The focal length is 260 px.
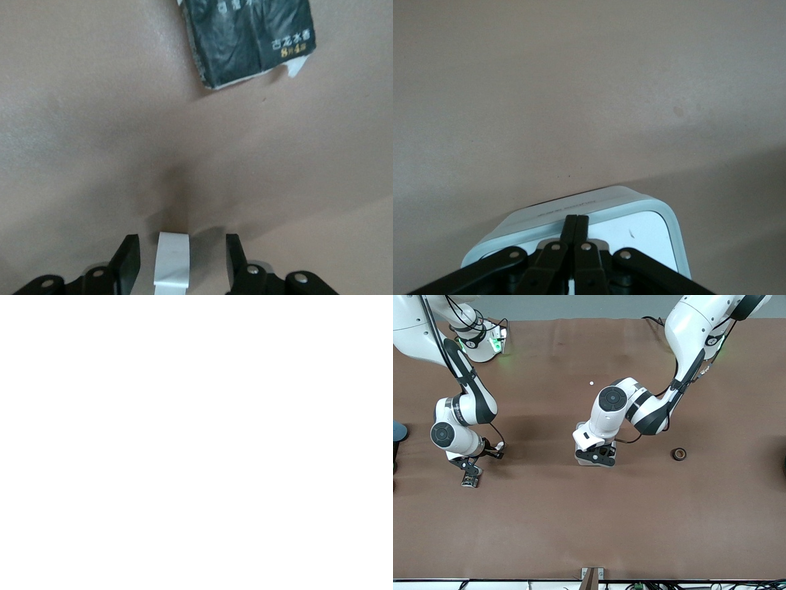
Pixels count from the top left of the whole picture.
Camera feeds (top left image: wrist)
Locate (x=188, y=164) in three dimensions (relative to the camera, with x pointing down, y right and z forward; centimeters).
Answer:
(1.0, -0.4, 15.0)

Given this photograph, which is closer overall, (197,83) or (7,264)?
(197,83)

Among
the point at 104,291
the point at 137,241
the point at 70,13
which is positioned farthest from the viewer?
the point at 137,241

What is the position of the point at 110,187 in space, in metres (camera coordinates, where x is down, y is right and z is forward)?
(0.023, -0.050, 0.152)

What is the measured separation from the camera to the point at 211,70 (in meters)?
0.109

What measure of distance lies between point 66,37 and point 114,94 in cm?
3.5

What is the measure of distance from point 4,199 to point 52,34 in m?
0.098

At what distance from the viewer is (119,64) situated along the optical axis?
13.3 centimetres

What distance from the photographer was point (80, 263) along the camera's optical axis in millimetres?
166

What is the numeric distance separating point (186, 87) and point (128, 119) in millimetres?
36

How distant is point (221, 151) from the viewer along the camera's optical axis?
149 mm

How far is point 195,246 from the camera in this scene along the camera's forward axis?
166mm

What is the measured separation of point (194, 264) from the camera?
0.170 metres

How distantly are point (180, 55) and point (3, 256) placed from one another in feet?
0.539

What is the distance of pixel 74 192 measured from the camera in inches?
5.98

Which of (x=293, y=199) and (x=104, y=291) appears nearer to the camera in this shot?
(x=104, y=291)

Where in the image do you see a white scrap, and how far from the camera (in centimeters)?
(172,262), 13.8 centimeters

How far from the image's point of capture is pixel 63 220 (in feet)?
0.515
